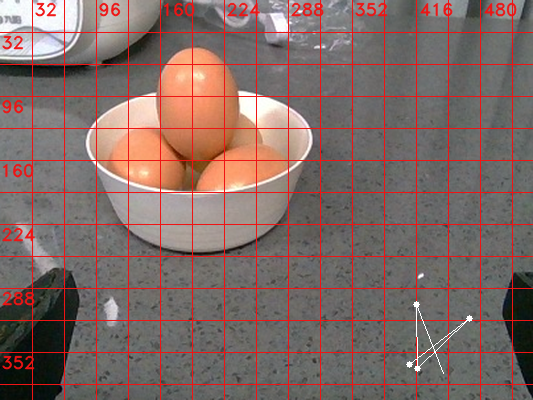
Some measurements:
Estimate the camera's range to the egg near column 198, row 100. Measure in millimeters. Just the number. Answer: 258
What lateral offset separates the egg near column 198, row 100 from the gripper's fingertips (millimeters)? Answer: left: 29
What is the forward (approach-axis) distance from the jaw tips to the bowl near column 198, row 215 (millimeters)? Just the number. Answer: 122
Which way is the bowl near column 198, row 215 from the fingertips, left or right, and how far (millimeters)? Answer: left: 27
